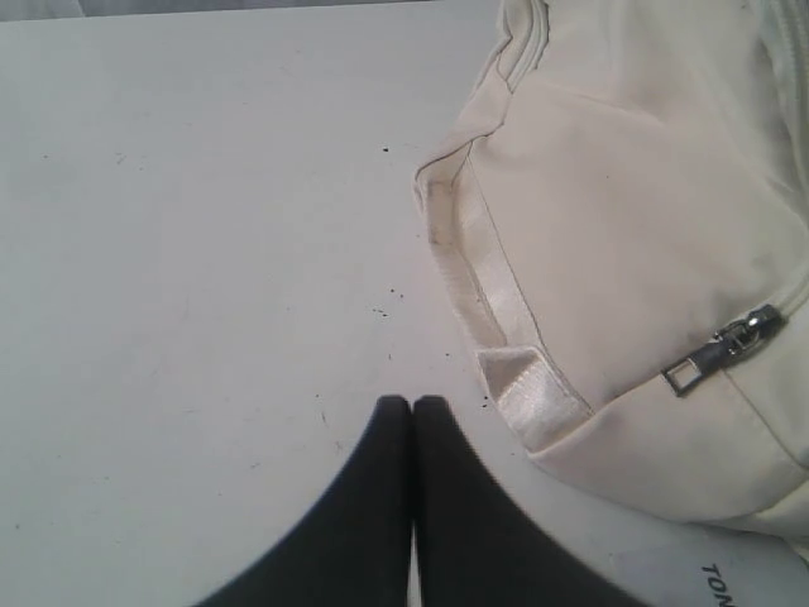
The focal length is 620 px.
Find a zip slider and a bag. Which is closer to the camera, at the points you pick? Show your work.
Zip slider: pixel (740, 340), depth ≈ 20.7 cm
Bag: pixel (613, 192), depth ≈ 27.1 cm
Compare the depths: 20.7 < 27.1
Closer to the camera: zip slider
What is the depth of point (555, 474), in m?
0.253
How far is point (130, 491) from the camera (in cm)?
25.5
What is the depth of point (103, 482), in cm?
25.9
